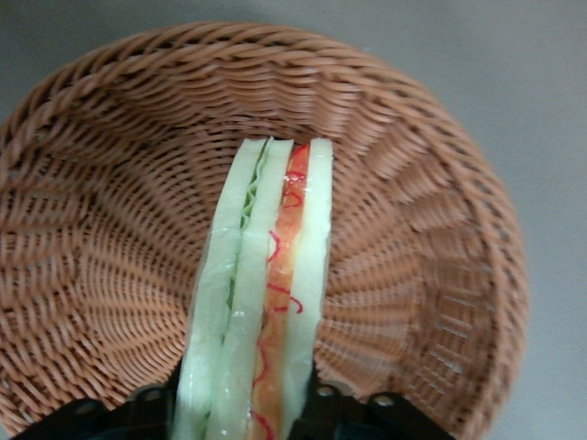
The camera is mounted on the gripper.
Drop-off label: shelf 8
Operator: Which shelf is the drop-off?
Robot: Shelf 8
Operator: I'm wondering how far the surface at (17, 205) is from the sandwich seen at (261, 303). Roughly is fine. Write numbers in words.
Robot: One hundred forty-five millimetres
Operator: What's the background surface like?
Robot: It is a plain grey surface.
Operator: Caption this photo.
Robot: A black gripper holds a sandwich over a brown wicker basket.
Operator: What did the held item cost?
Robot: Can't tell from the photo.
